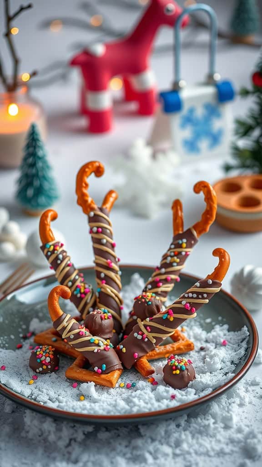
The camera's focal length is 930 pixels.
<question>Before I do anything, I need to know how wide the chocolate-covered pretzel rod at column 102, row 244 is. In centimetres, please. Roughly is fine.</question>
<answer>About 2 cm, judging by the image.</answer>
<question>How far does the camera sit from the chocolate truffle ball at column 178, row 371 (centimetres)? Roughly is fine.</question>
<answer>Approximately 75 cm.</answer>
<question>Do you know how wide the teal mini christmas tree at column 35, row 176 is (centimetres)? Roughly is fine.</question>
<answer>That'd be about 4 cm.</answer>
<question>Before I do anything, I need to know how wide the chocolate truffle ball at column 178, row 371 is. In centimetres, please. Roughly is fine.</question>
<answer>Close to 3 cm.</answer>
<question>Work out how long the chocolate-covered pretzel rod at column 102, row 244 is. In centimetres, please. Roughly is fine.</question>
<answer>close to 15 cm</answer>
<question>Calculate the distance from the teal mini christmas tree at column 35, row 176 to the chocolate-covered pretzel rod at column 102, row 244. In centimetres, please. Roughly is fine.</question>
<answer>About 29 cm apart.</answer>
